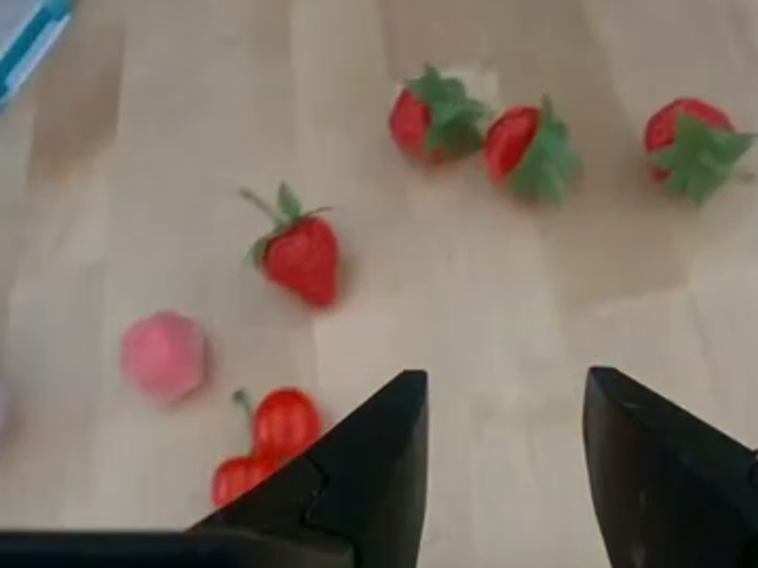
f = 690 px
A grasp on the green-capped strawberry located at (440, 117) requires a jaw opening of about 1.4 inches.
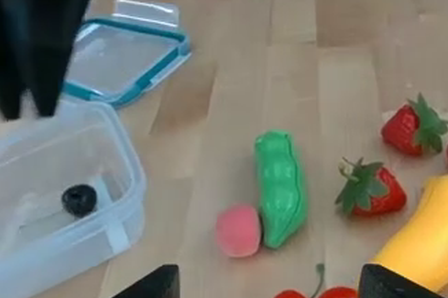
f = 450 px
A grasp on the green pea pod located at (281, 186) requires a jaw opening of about 1.1 inches.
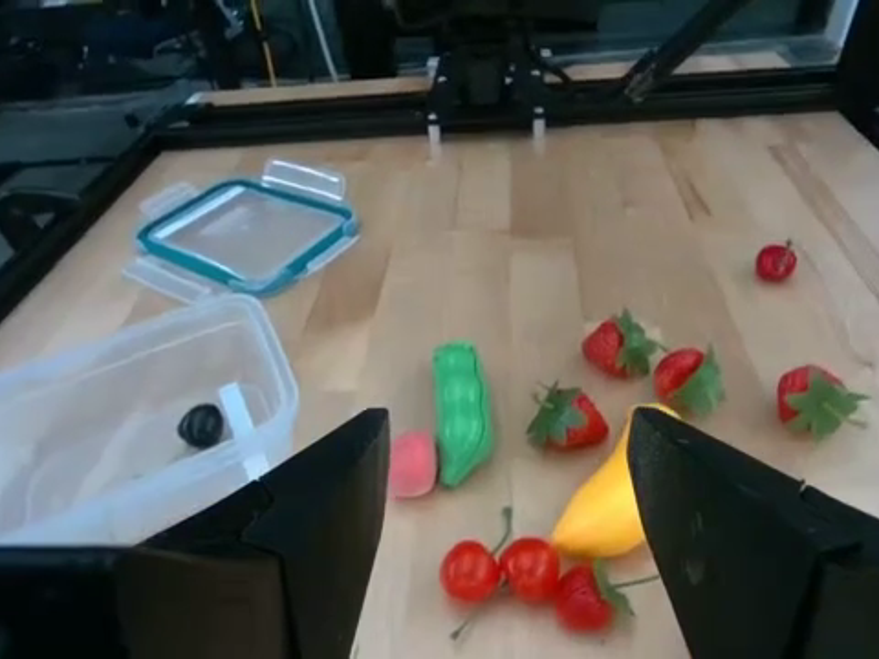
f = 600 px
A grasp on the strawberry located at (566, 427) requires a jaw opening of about 1.4 inches.
